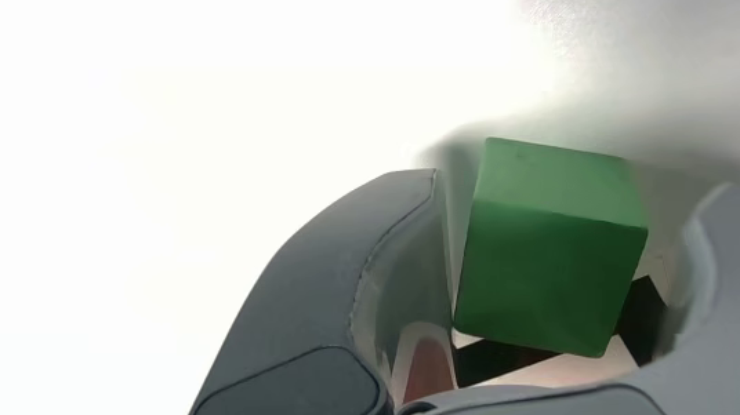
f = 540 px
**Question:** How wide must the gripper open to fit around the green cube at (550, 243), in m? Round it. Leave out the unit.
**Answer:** 0.04

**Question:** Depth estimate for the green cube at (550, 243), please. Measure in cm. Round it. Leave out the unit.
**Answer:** 12

